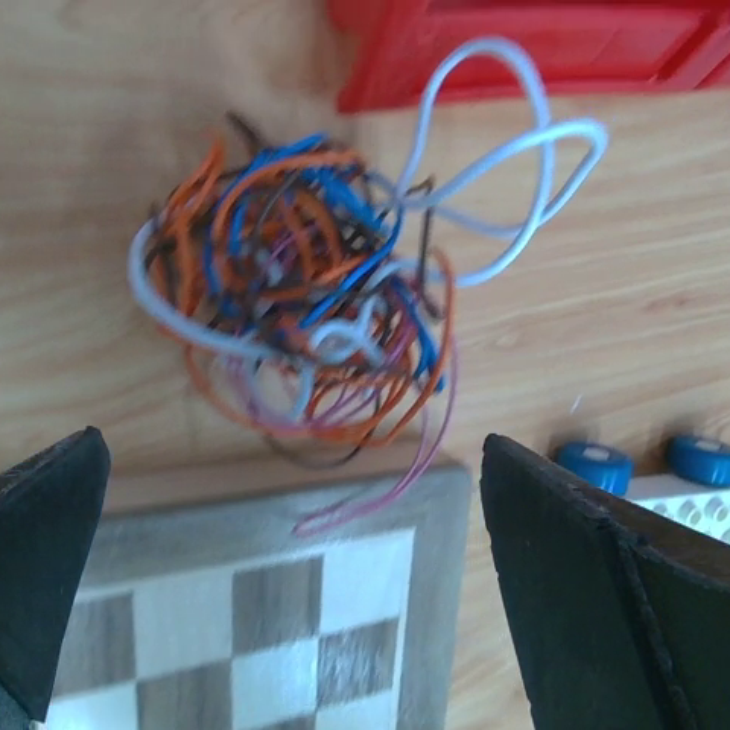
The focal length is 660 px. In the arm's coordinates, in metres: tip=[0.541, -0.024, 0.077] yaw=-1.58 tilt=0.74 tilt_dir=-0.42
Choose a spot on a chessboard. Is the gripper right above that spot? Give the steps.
Chessboard: at (245, 630)
Where the gripper would land: (224, 385)
Error right in the image ~ 0.002 m
Error up in the image ~ -0.074 m
Image right, in the arm's axes = (cos(yaw), sin(yaw)) = (cos(-1.58), sin(-1.58)) = (-0.009, -1.000)
Image up, in the arm's axes = (-sin(yaw), cos(yaw)) = (1.000, -0.009)
Move = error right * image right + error up * image up = 0.002 * (-0.009, -1.000) + (-0.074) * (1.000, -0.009) = (-0.074, -0.001) m
New position = tip + move = (0.541, -0.024) + (-0.074, -0.001) = (0.467, -0.025) m
Length of the move = sqrt((-0.074)**2 + (-0.001)**2) = 0.074 m
Lined up (within 0.02 m)? 0.074 >= 0.02, so no
